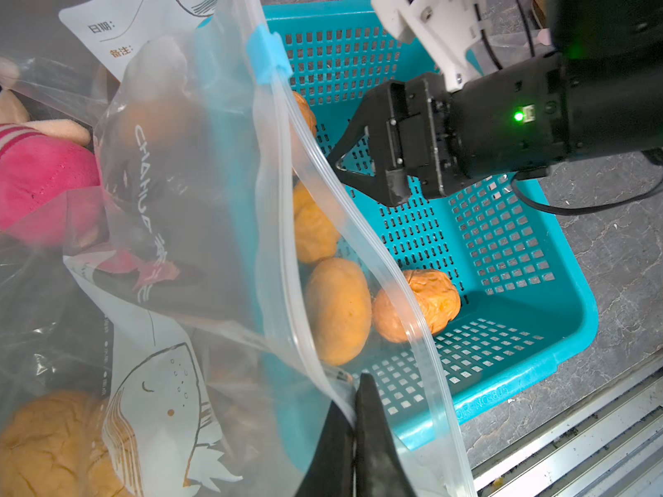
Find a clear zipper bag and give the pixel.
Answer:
(200, 241)

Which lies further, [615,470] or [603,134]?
[615,470]

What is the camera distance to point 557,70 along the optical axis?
0.389 feet

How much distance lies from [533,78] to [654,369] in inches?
16.64

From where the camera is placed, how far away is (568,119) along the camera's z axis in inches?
4.75

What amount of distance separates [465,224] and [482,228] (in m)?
0.022

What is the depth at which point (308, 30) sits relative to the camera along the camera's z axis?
0.267 m

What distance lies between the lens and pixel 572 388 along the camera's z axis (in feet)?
0.994

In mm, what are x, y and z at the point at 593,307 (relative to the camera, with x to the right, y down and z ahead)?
(213, 45, 208)

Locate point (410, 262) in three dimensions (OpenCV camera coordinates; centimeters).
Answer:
(9.3, 1.5, 31.5)

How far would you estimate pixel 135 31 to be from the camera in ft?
0.657

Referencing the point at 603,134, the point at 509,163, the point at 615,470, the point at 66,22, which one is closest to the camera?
the point at 603,134

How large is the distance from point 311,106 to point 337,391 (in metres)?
0.337

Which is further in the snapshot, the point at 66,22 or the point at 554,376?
the point at 554,376

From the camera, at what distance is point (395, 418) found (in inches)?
7.24

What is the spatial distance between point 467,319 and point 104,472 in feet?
1.024

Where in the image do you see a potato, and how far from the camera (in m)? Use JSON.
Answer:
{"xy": [59, 443], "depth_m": 0.191}

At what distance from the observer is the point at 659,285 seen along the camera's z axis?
0.347 meters

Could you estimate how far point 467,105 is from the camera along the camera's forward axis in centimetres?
15.3
